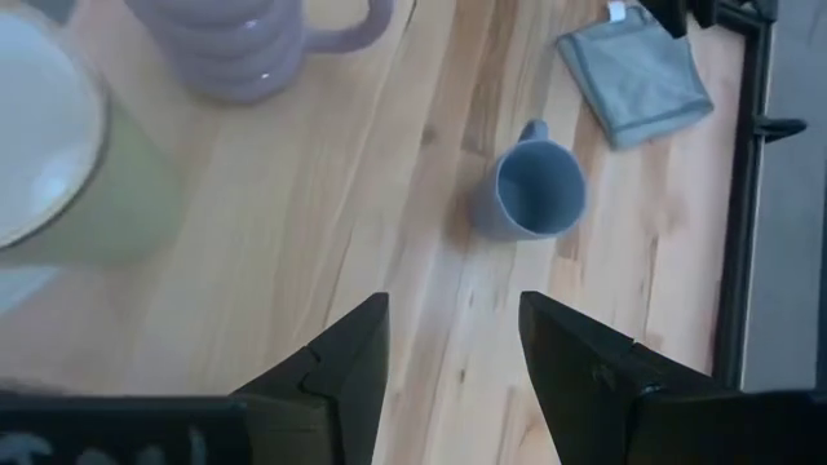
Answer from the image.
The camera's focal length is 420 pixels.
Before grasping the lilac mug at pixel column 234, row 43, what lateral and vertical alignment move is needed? 10.3 cm to the left, then 7.3 cm up.
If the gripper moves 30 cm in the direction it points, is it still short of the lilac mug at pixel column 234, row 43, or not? No.
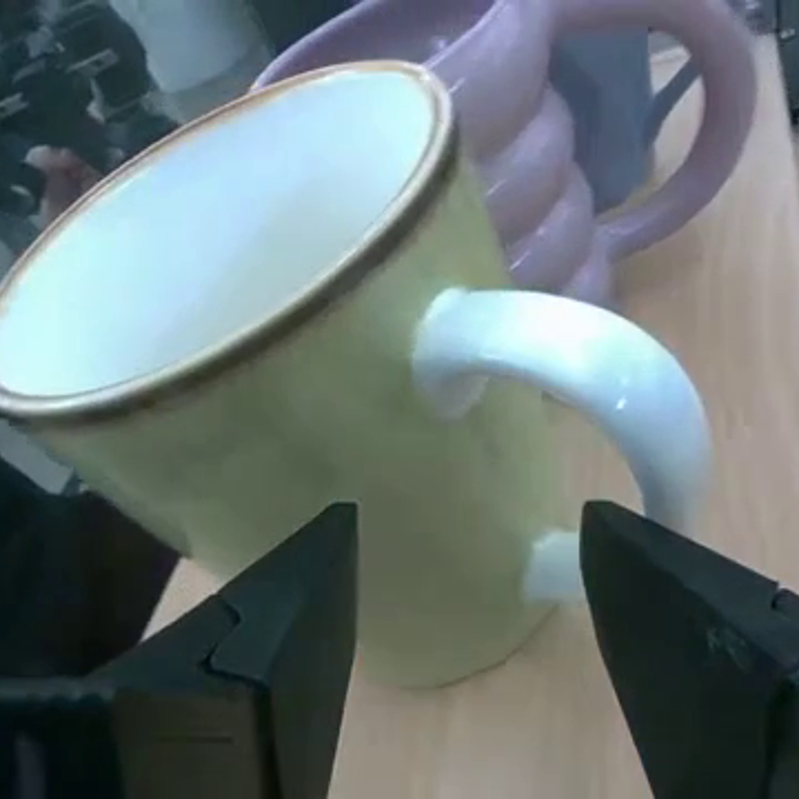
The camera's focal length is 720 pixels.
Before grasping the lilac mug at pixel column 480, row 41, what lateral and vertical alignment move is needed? 0.8 cm to the right, then 7.7 cm up.
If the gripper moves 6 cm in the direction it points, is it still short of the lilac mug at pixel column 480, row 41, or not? Yes.
